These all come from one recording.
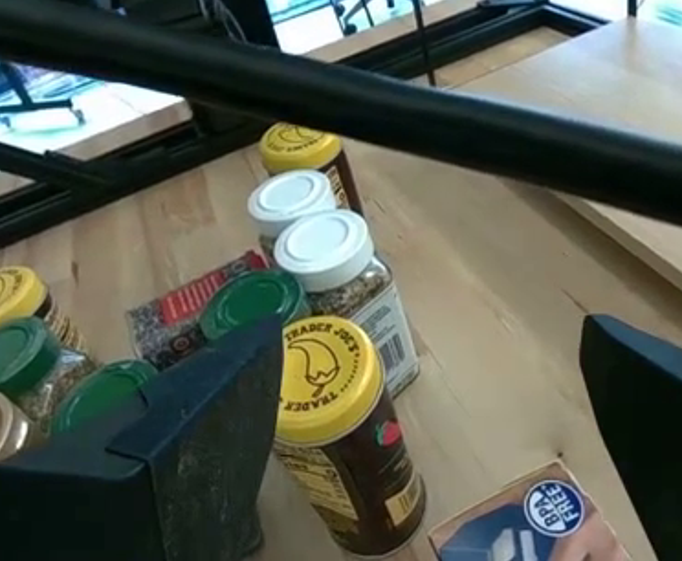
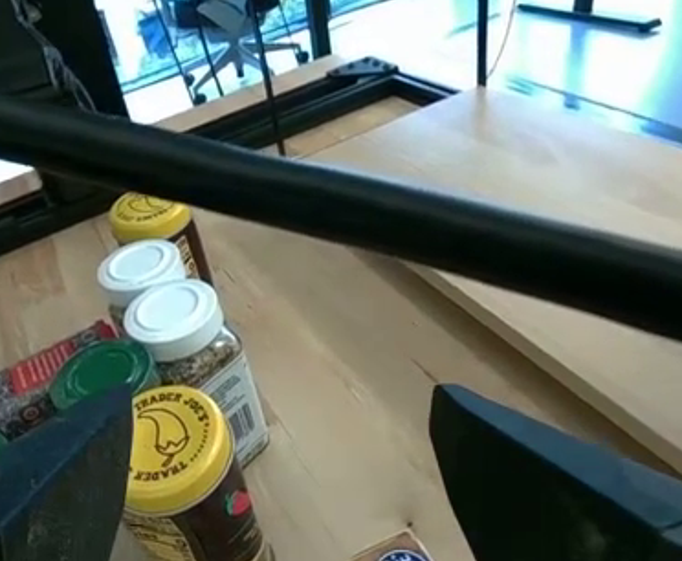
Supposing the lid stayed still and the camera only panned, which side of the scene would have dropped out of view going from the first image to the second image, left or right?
left
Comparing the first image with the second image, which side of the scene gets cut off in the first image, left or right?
right
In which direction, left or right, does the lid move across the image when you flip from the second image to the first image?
right
